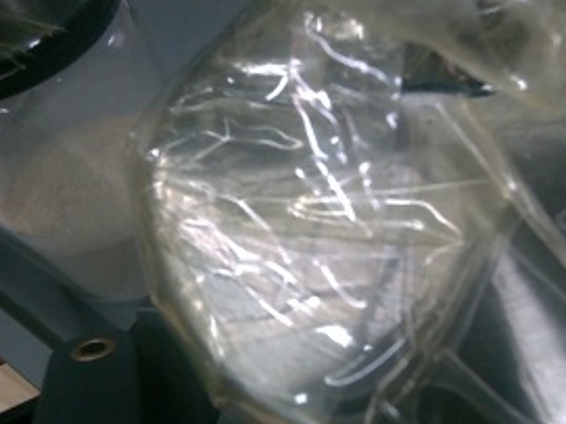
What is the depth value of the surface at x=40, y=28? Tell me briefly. Depth: 9.2 cm.
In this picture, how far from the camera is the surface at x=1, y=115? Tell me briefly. Somewhere near 10.1 cm.
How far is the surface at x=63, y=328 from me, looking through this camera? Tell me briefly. About 15.8 cm from the camera.
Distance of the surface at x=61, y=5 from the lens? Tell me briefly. Somewhere near 9.4 cm.
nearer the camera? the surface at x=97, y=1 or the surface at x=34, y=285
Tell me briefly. The surface at x=97, y=1, it seems.
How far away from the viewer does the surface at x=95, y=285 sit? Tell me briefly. Maybe 15.6 cm.
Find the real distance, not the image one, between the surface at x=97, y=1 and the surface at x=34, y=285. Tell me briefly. Somewhere around 11.1 cm.
